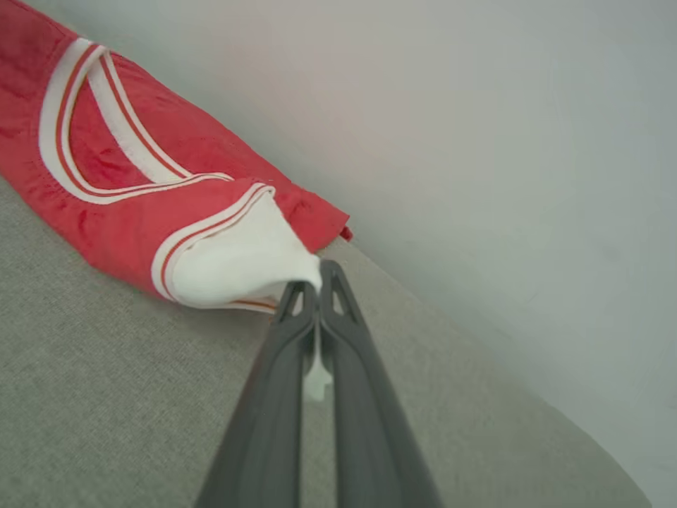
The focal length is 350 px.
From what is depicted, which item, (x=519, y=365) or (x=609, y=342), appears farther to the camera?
(x=519, y=365)

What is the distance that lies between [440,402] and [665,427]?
407 millimetres

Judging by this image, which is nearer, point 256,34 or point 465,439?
point 465,439

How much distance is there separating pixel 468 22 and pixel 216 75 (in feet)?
1.04

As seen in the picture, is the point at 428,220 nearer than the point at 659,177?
No

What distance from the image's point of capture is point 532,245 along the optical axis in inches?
16.07

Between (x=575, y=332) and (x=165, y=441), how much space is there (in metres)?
0.48

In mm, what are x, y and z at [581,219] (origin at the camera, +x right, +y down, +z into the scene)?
(251, -36, 370)

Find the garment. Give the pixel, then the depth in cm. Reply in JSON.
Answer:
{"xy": [109, 162], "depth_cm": 23.1}

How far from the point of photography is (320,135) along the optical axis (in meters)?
0.44

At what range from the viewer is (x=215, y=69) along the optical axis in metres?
0.45

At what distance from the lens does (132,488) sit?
153mm

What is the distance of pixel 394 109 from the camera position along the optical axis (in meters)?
0.38

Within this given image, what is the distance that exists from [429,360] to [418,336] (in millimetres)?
21

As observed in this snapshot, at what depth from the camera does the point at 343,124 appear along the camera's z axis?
41.9 cm

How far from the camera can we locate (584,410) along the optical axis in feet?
1.63

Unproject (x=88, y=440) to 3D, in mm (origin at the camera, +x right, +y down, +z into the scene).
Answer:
(-121, 90, 154)

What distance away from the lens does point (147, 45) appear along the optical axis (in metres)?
0.47
